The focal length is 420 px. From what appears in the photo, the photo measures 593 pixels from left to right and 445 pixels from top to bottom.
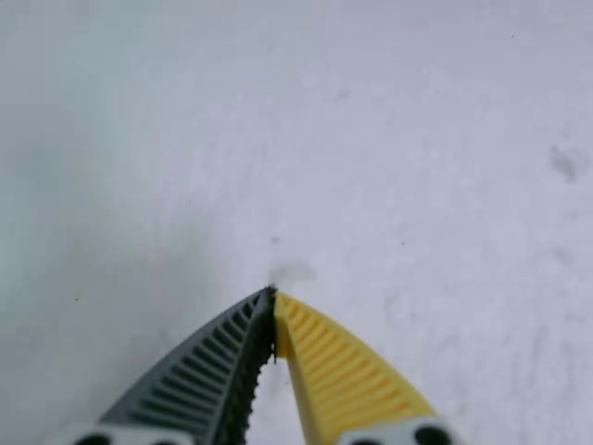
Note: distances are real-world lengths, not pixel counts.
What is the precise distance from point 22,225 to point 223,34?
139 millimetres

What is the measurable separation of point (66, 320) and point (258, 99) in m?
0.135

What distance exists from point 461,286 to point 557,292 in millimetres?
43

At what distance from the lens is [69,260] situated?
18.1 centimetres

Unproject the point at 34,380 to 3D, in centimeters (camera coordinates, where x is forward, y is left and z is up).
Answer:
(16.4, 10.2, -6.2)

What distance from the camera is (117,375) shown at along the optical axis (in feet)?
0.544

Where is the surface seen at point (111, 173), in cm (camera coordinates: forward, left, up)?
(19.7, 8.7, 2.3)

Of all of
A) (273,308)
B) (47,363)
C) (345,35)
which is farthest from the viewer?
(345,35)

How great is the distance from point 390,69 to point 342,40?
0.032 metres

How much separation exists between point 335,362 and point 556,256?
0.144 metres

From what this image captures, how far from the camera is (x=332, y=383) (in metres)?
0.095

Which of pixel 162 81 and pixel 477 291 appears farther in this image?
pixel 162 81

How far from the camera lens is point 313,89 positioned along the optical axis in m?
0.220

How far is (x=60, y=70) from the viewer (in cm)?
21.6

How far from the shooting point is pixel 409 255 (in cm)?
19.0

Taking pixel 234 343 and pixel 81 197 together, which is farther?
pixel 81 197

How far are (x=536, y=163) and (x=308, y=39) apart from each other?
5.35 inches

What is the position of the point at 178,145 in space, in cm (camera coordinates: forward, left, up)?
(20.4, 5.8, 3.8)

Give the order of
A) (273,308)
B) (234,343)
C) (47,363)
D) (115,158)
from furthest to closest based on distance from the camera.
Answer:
(115,158), (47,363), (273,308), (234,343)

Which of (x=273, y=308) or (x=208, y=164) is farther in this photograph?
(x=208, y=164)

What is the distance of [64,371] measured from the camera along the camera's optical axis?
0.165m

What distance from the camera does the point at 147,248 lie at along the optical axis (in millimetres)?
185

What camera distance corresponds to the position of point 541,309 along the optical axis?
0.602 feet
